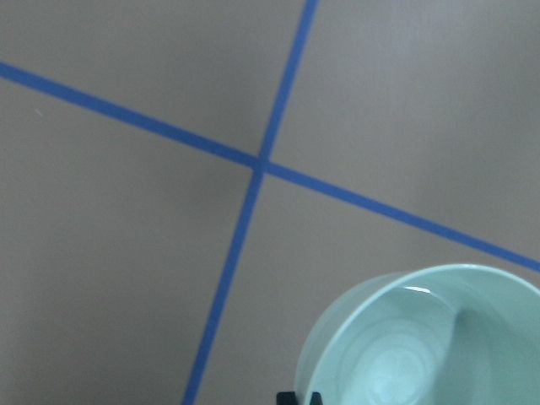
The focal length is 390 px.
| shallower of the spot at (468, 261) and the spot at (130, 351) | The spot at (130, 351). |
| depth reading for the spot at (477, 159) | 39 centimeters. |
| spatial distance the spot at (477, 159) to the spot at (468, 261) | 10 centimeters. |
